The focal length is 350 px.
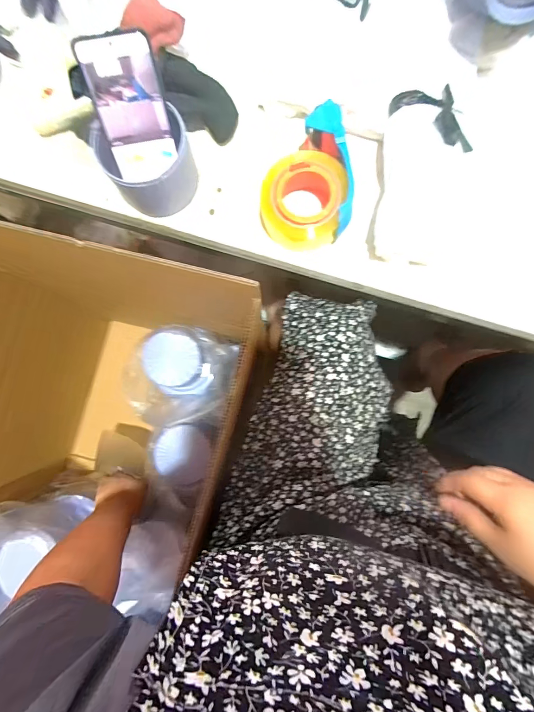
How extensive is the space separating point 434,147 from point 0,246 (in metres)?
0.751

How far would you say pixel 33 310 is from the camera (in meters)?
0.749

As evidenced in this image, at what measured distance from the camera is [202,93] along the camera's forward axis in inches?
18.52

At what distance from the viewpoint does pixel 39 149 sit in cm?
56.9

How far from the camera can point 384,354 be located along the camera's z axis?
3.072 feet

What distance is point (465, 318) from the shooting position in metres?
0.455

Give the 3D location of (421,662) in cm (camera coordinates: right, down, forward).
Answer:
(8.0, 15.9, 18.5)

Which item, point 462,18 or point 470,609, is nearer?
point 470,609

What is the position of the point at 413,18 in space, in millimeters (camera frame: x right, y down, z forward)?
(182, -419, 441)

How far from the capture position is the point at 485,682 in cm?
17.1

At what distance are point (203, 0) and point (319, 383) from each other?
0.519m

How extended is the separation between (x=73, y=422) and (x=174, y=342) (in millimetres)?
533

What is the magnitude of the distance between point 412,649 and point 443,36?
60.6 centimetres

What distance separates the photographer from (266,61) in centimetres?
47.3

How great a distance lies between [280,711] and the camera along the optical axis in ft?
0.512

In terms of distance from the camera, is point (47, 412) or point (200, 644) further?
point (47, 412)

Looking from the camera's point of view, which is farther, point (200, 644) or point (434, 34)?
point (434, 34)

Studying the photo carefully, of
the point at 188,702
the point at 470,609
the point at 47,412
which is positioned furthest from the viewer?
the point at 47,412

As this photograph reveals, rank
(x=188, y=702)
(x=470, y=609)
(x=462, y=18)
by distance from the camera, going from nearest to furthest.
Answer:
1. (x=188, y=702)
2. (x=470, y=609)
3. (x=462, y=18)

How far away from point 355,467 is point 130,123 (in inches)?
19.19

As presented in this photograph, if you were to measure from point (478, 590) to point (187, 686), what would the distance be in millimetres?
189

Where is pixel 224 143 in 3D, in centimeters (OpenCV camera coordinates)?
(-5.9, -29.3, 49.0)

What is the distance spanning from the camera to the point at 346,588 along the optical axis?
21.9cm
